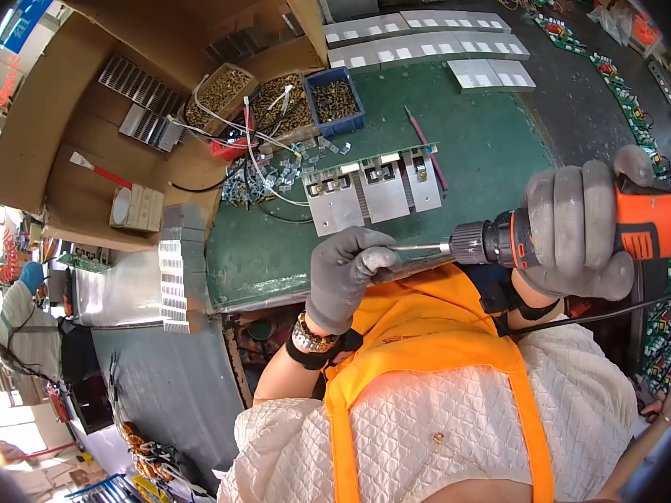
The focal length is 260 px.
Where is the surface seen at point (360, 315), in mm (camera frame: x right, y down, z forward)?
(57, 143, 564)

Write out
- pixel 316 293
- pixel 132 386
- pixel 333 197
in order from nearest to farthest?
pixel 316 293, pixel 333 197, pixel 132 386

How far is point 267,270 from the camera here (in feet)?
1.56

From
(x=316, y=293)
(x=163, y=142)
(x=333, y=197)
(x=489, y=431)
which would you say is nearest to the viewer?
(x=489, y=431)

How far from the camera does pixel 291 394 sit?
333 millimetres

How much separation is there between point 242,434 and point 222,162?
1.723 feet

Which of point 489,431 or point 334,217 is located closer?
point 489,431

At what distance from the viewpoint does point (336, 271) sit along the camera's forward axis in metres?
0.26

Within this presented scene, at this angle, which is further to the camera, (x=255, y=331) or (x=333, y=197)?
(x=255, y=331)

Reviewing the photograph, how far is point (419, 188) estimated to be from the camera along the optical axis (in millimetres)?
334

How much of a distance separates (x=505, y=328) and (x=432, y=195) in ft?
0.70

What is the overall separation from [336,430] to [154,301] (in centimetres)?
60.2

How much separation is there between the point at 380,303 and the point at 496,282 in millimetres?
345

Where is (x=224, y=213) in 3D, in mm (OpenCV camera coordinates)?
(-236, -79, 508)

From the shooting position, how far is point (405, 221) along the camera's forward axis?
434 mm

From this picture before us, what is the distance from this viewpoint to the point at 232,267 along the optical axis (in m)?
0.49

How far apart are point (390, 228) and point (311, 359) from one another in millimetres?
252

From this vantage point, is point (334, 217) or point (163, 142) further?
point (163, 142)

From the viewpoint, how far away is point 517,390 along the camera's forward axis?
0.17 metres

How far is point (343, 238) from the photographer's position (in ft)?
0.86

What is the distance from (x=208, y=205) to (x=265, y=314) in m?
0.36

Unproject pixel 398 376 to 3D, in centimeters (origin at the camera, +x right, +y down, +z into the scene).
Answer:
(6.4, 12.7, 23.3)

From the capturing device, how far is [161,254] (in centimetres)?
46.8
